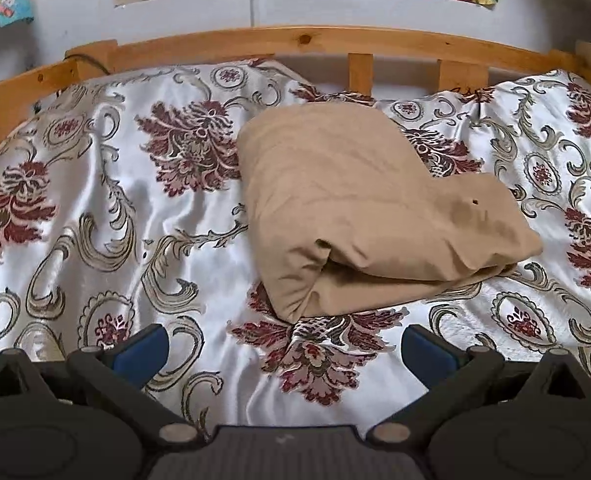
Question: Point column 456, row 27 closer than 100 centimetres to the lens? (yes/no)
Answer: yes

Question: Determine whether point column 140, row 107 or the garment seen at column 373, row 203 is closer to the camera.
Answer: the garment seen at column 373, row 203

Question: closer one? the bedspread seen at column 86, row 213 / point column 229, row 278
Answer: the bedspread seen at column 86, row 213

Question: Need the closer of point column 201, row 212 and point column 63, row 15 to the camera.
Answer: point column 201, row 212

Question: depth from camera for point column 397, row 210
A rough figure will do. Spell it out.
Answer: twenty-nine centimetres

